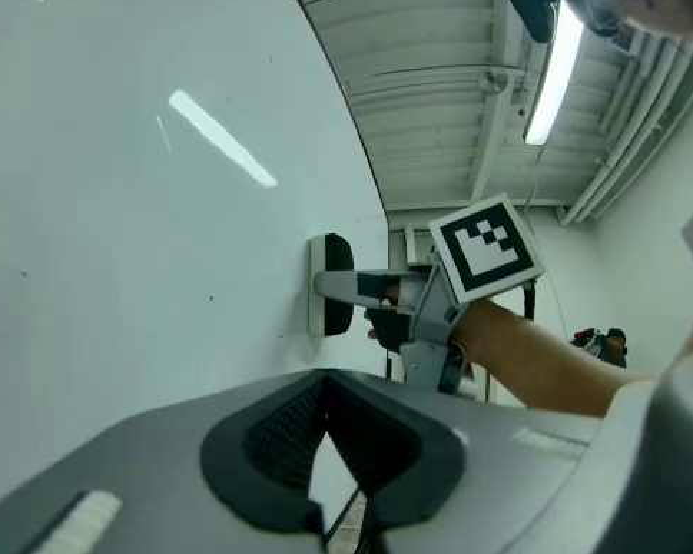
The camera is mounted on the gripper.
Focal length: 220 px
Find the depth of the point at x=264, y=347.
approx. 155 mm
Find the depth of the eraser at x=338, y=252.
approx. 228 mm
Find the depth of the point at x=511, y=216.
approx. 130 mm
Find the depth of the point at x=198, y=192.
approx. 100 mm
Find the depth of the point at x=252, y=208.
approx. 145 mm
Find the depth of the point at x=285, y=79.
approx. 176 mm
